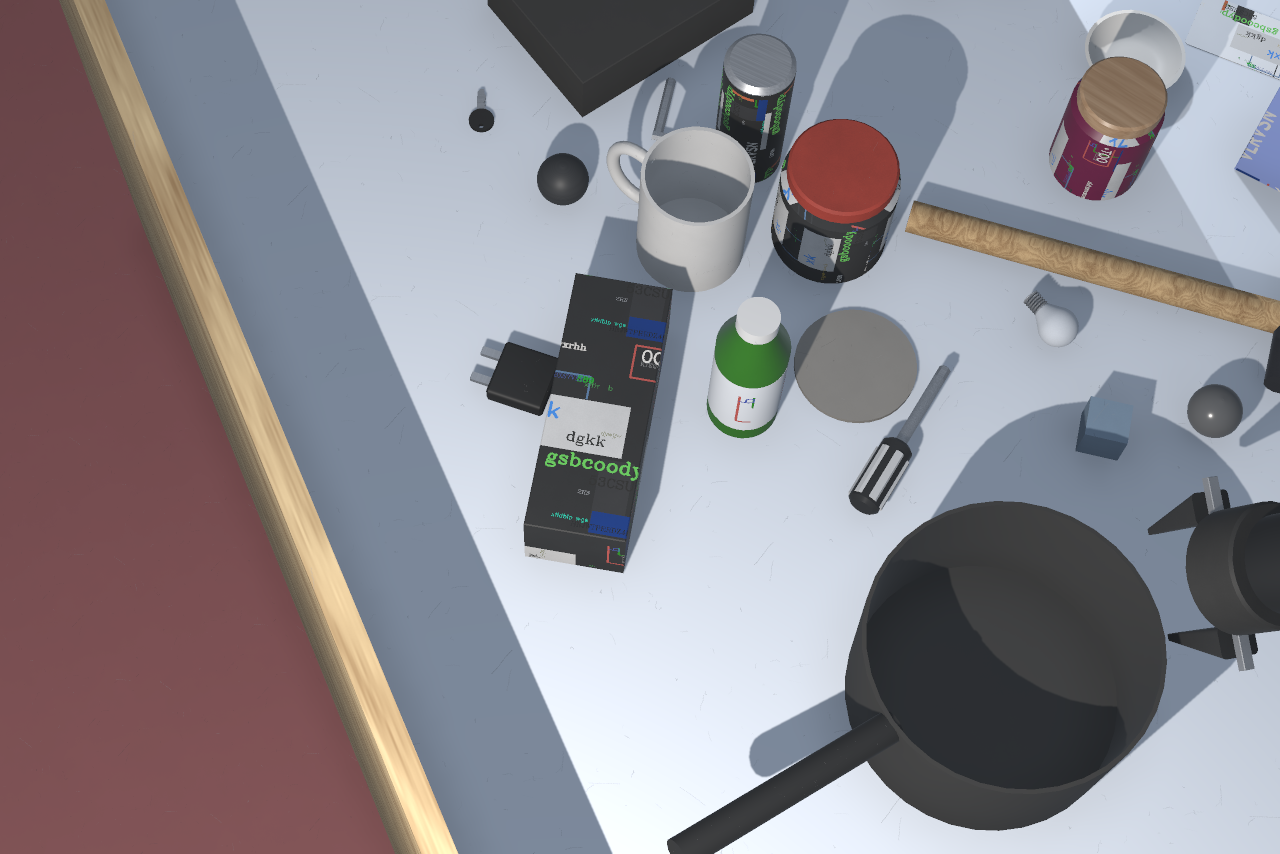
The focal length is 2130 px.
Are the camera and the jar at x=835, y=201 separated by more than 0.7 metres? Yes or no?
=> Yes.
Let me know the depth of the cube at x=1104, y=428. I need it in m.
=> 1.55 metres.
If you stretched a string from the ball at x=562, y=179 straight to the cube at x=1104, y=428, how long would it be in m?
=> 0.44 metres.
